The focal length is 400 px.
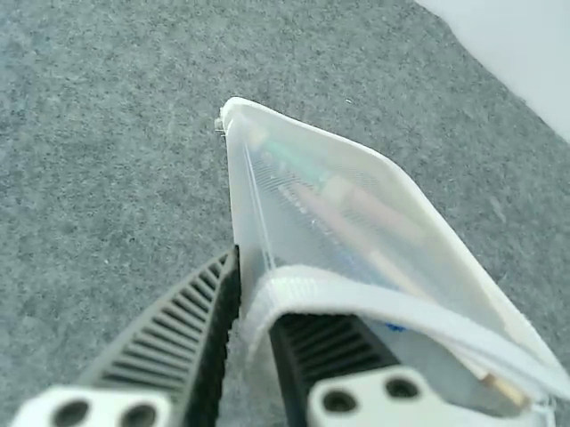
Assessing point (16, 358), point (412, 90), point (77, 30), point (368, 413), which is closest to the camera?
point (368, 413)

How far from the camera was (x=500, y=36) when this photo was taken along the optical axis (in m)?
0.405

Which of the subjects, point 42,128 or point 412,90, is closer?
point 42,128

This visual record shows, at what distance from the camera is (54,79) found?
26.4cm

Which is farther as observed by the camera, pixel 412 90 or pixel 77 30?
pixel 412 90

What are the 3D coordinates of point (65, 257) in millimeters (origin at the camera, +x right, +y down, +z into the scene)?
(-123, 22, 227)

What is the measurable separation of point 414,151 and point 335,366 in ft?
0.995

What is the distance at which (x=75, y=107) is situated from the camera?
0.856 ft

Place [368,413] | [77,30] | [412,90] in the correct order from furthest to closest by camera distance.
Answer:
[412,90] > [77,30] > [368,413]

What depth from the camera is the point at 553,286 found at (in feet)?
1.154

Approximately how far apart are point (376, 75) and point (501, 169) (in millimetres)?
148

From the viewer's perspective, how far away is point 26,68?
0.261 m

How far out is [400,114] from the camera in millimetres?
365

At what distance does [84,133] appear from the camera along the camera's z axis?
0.255m

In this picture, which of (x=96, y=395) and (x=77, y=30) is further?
(x=77, y=30)

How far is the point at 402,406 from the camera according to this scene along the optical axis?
0.071m

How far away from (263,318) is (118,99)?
22.4cm

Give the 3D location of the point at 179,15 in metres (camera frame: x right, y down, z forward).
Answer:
(-0.082, -0.158, 0.316)

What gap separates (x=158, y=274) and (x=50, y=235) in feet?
0.209

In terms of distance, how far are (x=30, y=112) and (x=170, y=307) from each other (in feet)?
0.708

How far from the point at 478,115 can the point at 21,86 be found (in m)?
0.383

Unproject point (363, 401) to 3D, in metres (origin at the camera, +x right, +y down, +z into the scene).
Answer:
(0.014, 0.033, 0.072)

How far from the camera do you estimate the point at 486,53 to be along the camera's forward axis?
0.421 m
